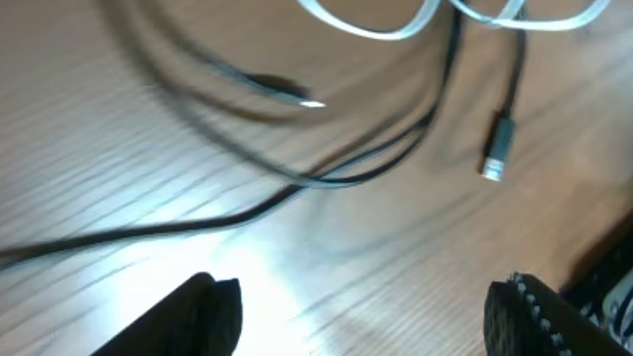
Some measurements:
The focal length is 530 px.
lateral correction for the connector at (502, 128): right
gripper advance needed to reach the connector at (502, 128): 0.226 m
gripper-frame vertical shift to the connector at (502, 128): 0.080 m down
